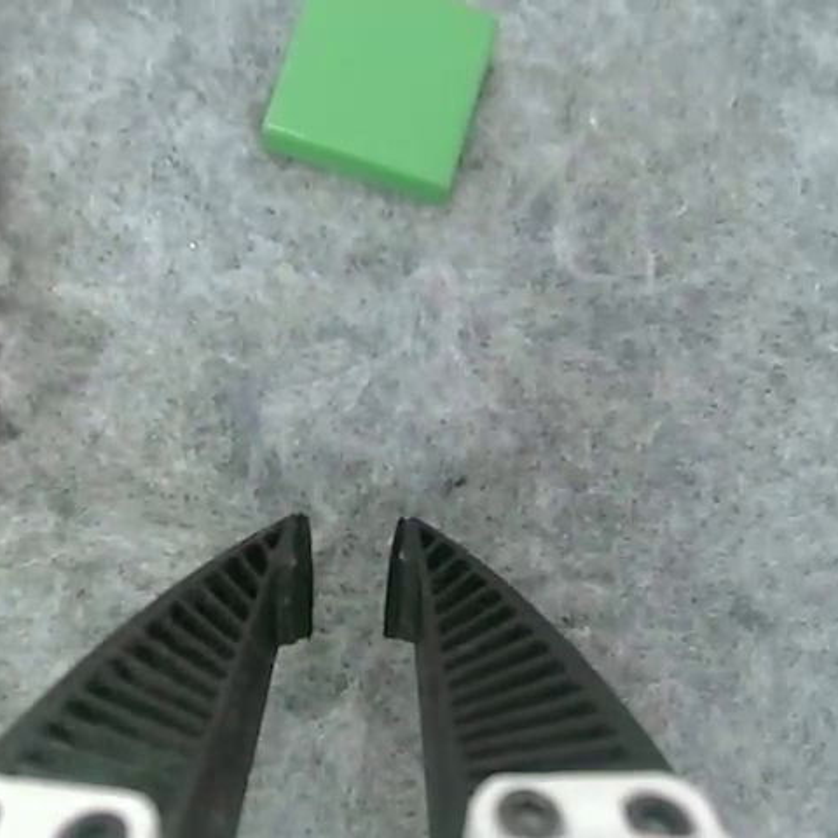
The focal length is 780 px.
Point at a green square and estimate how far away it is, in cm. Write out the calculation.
Position in the image: (381, 89)
Endpoints: (286, 51), (472, 110)
Size in the image = sqrt((472 - 286)**2 + (110 - 51)**2) = 195 px
Real size ~ 3.5 cm
Depth = focal length * real size / size in the image = 780 * 3.5 / 195 = 14.0 cm
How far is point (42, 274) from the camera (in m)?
0.142
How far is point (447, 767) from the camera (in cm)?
8.6
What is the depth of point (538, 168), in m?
0.158
